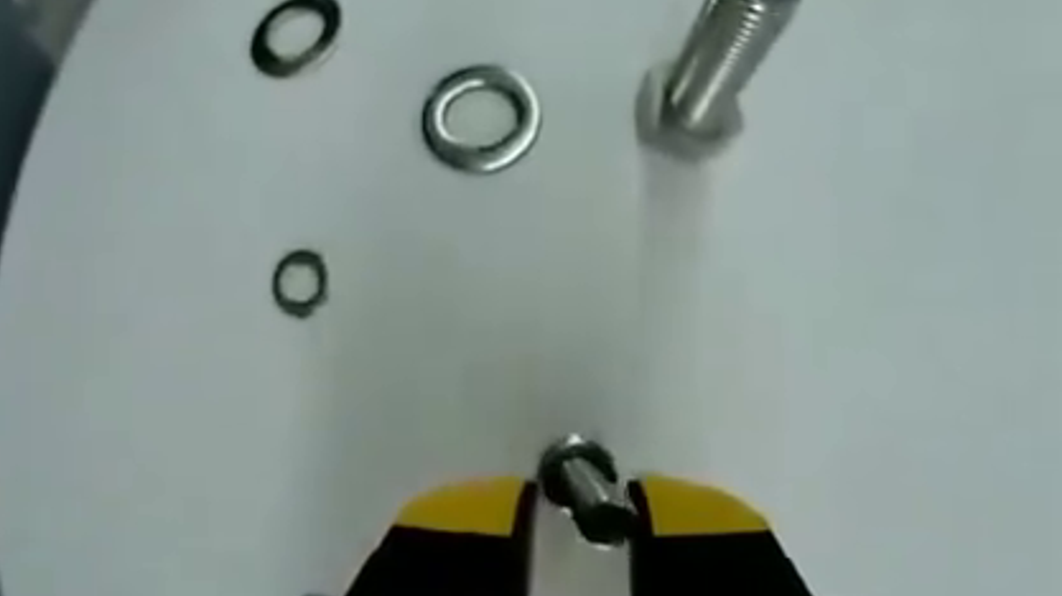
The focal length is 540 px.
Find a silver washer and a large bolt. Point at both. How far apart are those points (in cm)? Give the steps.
Silver washer: at (474, 156), depth ≈ 15.1 cm
Large bolt: at (688, 115), depth ≈ 14.3 cm
Difference in the image plane ≈ 6.0 cm
Depth difference = 15.1 − 14.3 = 0.8 cm
Straight-line distance = √(difference in the image plane² + depth difference²) = √(6.0² + 0.8²) = 6.1 cm
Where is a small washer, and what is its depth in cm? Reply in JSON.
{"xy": [322, 3], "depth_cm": 16.3}
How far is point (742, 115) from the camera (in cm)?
16.3
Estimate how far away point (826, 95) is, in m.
0.17
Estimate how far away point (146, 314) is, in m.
0.13
